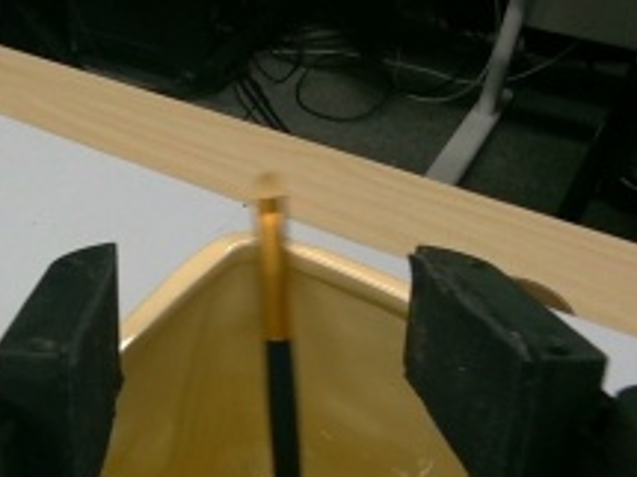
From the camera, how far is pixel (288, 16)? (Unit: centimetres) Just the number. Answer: 193.8
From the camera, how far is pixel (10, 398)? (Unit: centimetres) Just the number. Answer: 6.5
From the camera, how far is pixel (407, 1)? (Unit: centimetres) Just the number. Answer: 211.8
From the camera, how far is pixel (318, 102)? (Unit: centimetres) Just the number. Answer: 174.5
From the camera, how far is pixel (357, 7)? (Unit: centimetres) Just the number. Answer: 183.5
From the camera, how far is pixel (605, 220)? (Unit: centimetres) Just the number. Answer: 149.7
